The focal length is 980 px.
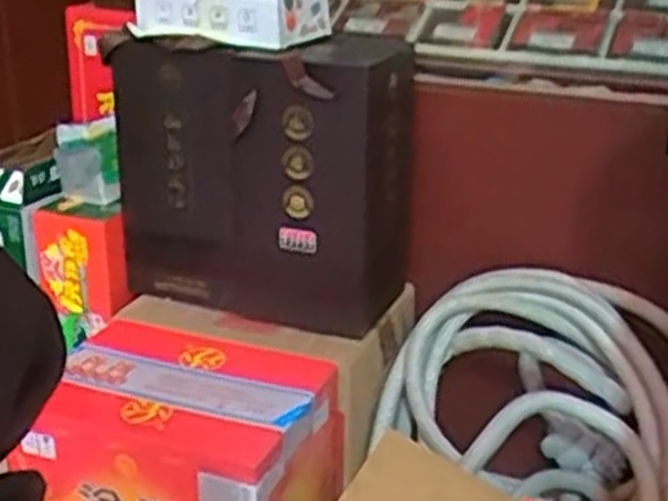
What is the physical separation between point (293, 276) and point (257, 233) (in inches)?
2.85

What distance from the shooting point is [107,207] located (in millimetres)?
1312

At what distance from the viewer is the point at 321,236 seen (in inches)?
46.42

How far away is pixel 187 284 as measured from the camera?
1300 mm

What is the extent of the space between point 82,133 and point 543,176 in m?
0.61

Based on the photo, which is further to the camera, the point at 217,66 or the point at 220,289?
the point at 220,289

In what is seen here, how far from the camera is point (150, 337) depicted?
3.976 feet

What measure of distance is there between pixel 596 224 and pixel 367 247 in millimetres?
272

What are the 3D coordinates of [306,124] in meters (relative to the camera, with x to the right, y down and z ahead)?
(-0.031, -0.143, 1.110)

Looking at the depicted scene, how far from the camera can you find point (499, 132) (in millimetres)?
1240

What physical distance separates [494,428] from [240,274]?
0.39m

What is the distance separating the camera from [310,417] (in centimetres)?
112.5

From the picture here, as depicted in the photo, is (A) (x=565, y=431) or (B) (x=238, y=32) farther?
(A) (x=565, y=431)

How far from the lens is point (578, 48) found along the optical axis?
3.802 feet

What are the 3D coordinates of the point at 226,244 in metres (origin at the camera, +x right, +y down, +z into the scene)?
(-0.140, -0.008, 1.268)

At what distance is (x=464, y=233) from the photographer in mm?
1371

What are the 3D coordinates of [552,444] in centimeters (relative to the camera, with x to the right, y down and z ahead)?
(29.3, 26.2, 133.0)

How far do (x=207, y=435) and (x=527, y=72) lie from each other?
56.6cm

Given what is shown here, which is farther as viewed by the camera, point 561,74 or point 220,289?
point 220,289

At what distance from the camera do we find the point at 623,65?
1090 millimetres

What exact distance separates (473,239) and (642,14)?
0.39m
